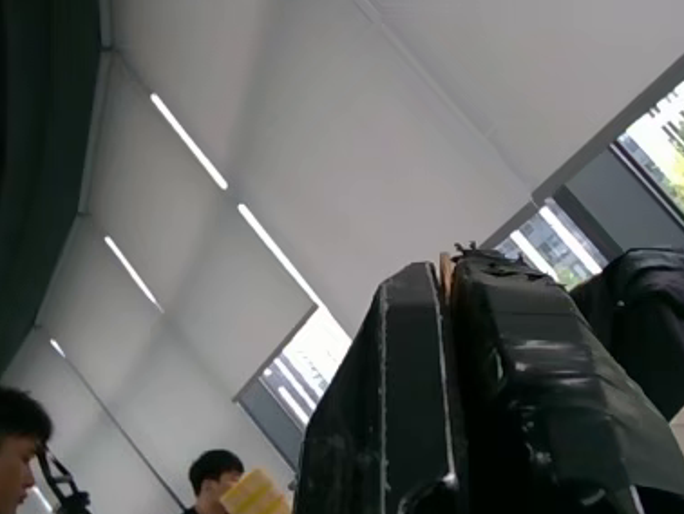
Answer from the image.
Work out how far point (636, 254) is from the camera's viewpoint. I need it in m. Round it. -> 1.03 m
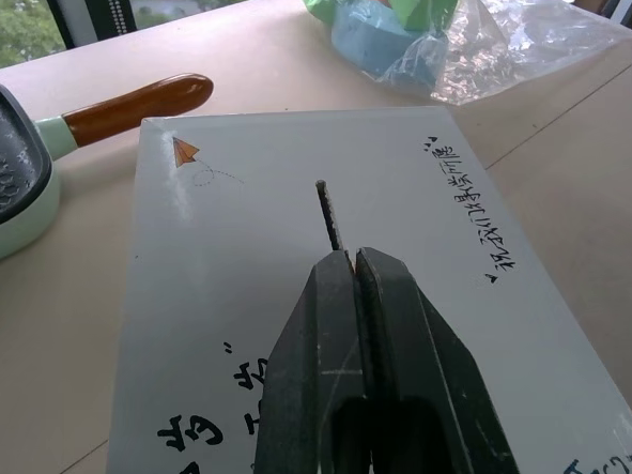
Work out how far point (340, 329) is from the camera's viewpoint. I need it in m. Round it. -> 0.07 m
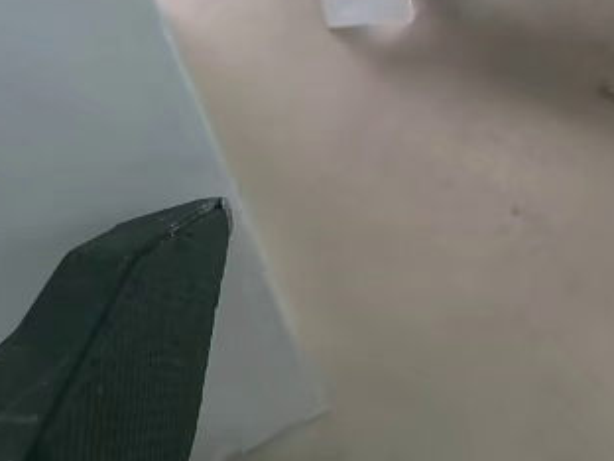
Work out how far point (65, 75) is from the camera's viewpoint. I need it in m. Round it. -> 0.09 m
